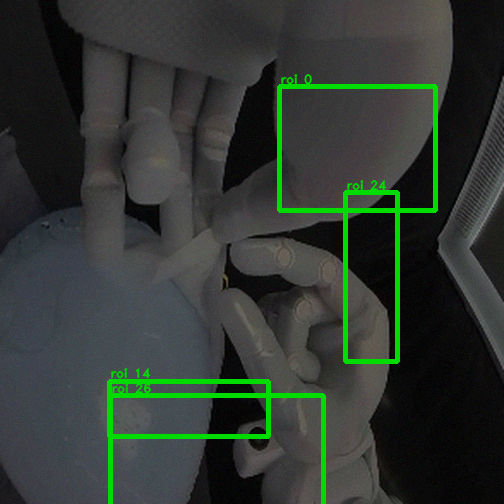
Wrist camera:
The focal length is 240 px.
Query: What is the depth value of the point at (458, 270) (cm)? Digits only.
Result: 110.7
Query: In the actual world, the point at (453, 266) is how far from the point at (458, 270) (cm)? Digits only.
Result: 4.0
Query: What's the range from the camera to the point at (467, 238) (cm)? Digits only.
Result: 102.3
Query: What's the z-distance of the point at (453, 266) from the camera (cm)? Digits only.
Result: 113.9
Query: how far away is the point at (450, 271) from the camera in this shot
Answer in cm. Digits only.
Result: 115.3
